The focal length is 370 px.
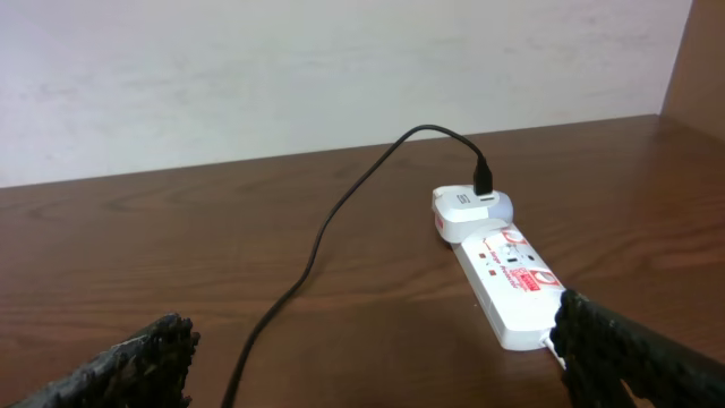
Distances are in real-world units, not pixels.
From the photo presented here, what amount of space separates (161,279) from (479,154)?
13.26 inches

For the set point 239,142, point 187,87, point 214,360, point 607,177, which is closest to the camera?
point 214,360

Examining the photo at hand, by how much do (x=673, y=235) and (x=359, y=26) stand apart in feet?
1.501

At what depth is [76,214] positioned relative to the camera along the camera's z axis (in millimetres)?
509

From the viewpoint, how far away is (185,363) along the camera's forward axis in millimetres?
97

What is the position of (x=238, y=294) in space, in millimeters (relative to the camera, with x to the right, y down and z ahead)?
(-114, 87, 347)

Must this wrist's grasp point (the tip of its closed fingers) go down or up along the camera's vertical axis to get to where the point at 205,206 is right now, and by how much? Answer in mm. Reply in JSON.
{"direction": "up", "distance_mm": 29}

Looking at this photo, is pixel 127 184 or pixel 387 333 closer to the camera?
pixel 387 333

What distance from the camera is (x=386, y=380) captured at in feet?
0.855

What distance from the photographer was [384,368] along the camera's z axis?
26.8 centimetres

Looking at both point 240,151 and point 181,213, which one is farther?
point 240,151

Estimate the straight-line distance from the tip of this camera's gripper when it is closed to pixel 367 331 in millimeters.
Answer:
215

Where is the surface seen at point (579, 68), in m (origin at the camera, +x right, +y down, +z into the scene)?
(0.354, -0.215, 0.585)

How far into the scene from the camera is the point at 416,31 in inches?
21.27

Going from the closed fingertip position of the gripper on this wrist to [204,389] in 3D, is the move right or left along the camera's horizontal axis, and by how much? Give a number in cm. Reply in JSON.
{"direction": "left", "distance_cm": 11.3}

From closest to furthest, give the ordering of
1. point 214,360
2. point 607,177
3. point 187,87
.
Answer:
point 214,360
point 607,177
point 187,87

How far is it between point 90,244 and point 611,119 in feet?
2.666

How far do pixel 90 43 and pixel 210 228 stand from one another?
1.081 ft

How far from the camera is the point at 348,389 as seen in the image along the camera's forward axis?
0.257 m

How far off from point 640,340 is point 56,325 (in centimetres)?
43.2

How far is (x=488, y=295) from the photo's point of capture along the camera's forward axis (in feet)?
0.945

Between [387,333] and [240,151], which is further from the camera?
[240,151]

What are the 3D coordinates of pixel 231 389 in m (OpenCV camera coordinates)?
(-0.092, 0.135, 0.263)

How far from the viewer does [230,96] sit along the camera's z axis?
56.5 centimetres

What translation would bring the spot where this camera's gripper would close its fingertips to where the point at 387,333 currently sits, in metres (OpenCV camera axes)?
(0.023, 0.070, 0.199)

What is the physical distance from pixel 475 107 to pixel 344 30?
0.798 ft

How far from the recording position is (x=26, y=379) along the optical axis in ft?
0.941
